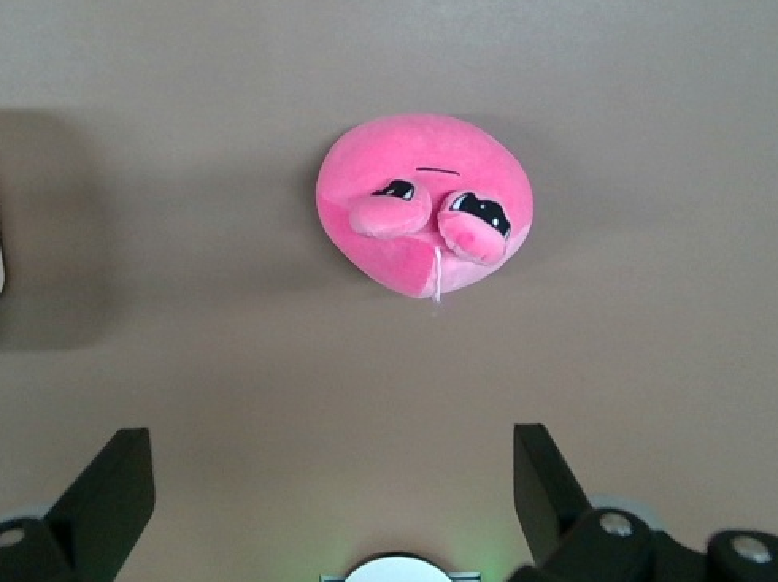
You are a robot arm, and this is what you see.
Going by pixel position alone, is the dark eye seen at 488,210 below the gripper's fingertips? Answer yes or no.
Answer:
No.
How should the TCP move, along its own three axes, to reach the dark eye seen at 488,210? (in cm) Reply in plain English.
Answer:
9.7 centimeters to the right, 2.9 centimeters up and 28.9 centimeters forward.
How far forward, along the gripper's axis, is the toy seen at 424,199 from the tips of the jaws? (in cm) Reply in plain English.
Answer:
About 28.7 centimeters, forward only.
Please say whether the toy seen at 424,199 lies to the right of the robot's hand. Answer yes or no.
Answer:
yes
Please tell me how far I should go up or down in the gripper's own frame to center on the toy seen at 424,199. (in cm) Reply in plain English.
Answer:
3.7 centimeters up.
